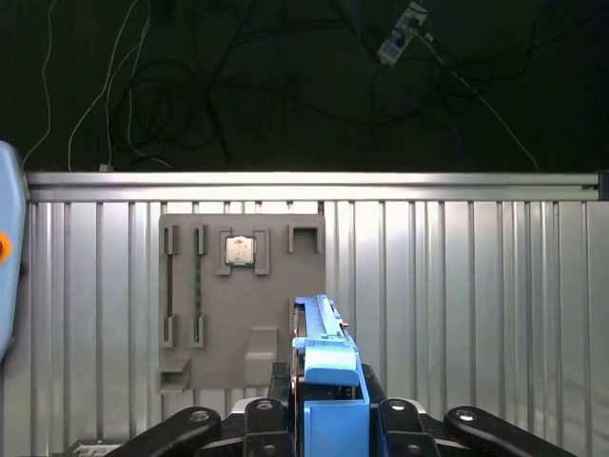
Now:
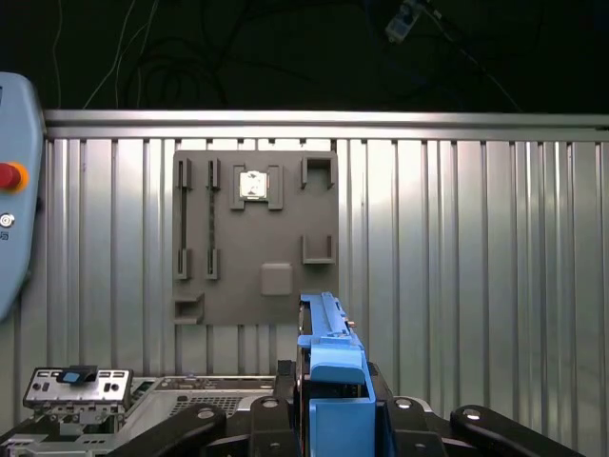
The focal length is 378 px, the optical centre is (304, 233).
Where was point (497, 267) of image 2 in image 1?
[484, 327]
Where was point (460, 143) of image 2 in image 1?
[447, 203]
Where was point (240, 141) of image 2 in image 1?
[226, 203]
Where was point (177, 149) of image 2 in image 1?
[163, 212]
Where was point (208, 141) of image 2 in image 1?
[194, 204]
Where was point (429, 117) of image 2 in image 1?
[416, 178]
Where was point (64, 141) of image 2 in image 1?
[48, 204]
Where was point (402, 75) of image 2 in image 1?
[394, 98]
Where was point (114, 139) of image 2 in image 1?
[99, 202]
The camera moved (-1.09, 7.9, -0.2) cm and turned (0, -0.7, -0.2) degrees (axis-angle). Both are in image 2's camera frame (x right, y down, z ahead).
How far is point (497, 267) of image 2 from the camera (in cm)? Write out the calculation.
In image 1: (484, 327)
Lens distortion: small
With the camera's turn undone = (484, 327) rotated by (0, 0.7, 0.2) degrees = (489, 328)
Shift in y = 328 - 267 = 61 px
Pixels from centre = 328 - 233 = 95 px
Depth = (focal length · move down - pixels from centre · move ahead) / shift = (378 · 7.9 - 95 · (-0.2)) / 61 = (2986.2 - (-19)) / 61 = 3005.2 / 61 = 49.3 cm
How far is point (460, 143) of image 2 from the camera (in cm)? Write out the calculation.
In image 1: (447, 203)
Lens distortion: small
With the camera's turn undone = (447, 203) rotated by (0, 0.7, 0.2) degrees = (452, 203)
Shift in y = 203 - 143 = 60 px
Pixels from centre = 203 - 233 = -30 px
Depth = (focal length · move down - pixels from centre · move ahead) / shift = (378 · 7.9 - (-30) · (-0.2)) / 60 = (2986.2 - 6) / 60 = 2980.2 / 60 = 49.7 cm
